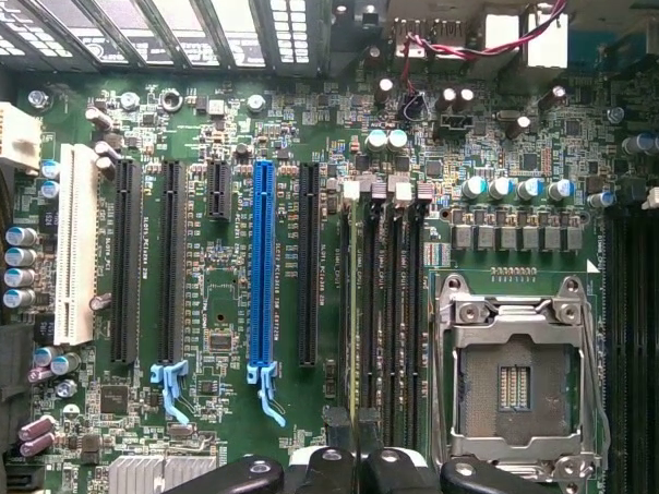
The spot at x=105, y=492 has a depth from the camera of 0.191 meters.
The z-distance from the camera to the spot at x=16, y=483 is 0.185 meters.
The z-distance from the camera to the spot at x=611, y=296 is 0.201 meters.
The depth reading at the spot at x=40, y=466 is 0.190 meters.
